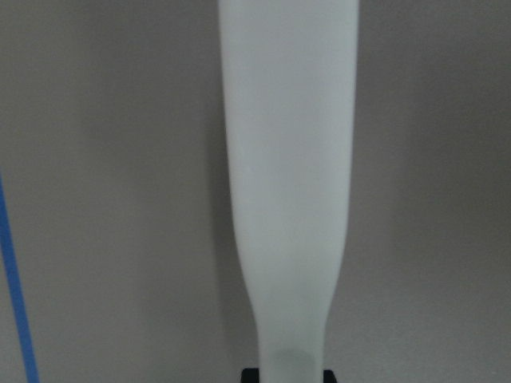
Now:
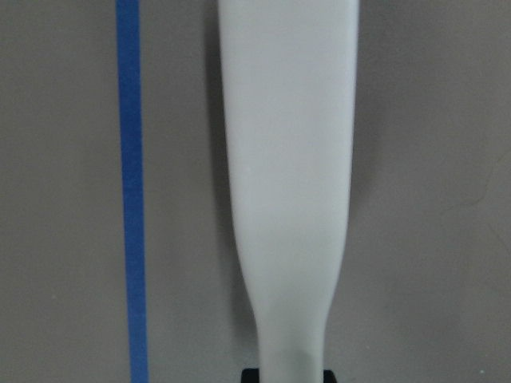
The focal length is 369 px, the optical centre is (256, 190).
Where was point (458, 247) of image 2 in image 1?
out of view
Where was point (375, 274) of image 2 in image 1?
out of view
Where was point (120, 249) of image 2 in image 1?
out of view
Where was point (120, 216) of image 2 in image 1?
out of view
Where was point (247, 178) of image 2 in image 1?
moved
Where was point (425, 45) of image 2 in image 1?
out of view
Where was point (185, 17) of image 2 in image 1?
out of view
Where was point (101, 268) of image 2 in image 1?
out of view
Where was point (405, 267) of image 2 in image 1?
out of view
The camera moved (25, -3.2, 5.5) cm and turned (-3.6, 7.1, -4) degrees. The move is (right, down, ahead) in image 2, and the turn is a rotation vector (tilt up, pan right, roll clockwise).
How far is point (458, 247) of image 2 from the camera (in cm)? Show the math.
Match in image 1: out of view, so can't triangulate
Depth by eye ≈ 19.2 cm
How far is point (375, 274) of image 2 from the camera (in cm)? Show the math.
Match in image 1: out of view, so can't triangulate
Depth by eye ≈ 19.5 cm
